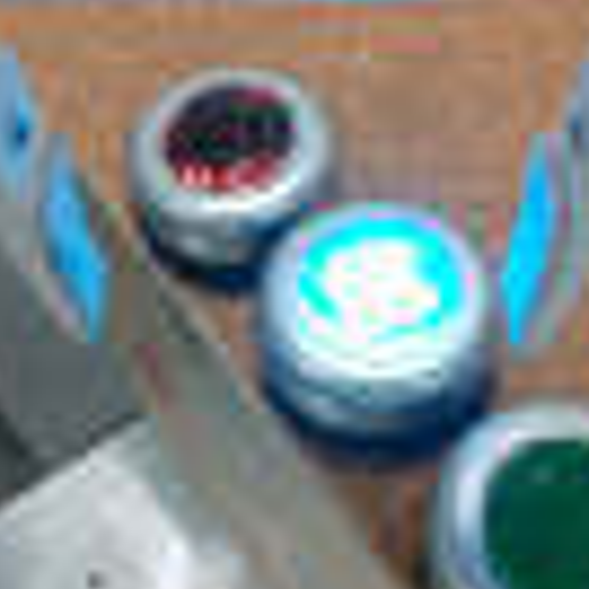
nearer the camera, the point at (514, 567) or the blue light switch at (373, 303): The point at (514, 567)
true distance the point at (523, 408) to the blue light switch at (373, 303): 4.7 cm
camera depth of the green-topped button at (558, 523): 21.5 cm
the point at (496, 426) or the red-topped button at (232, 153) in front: The point at (496, 426)
